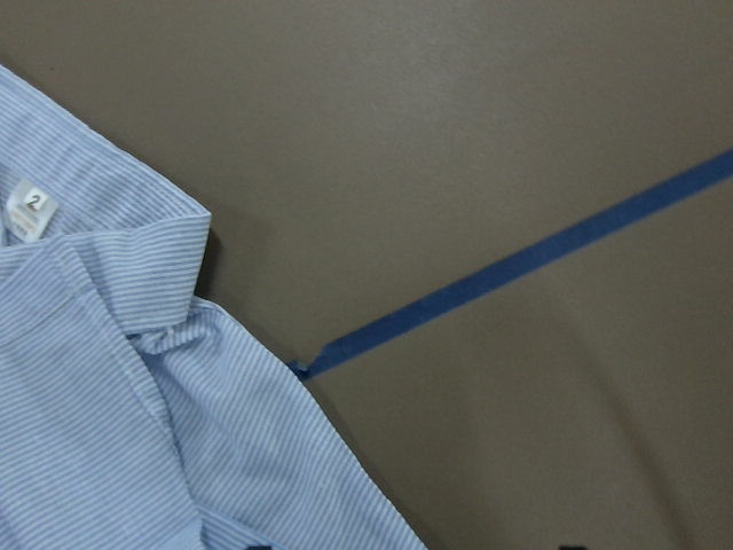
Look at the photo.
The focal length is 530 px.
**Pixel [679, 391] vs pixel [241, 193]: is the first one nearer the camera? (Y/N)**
Y

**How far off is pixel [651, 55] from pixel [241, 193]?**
183 mm

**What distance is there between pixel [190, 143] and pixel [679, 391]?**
228 mm

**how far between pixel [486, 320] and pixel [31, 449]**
194 mm

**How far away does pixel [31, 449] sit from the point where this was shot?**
218 mm

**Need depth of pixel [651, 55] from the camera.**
219 mm

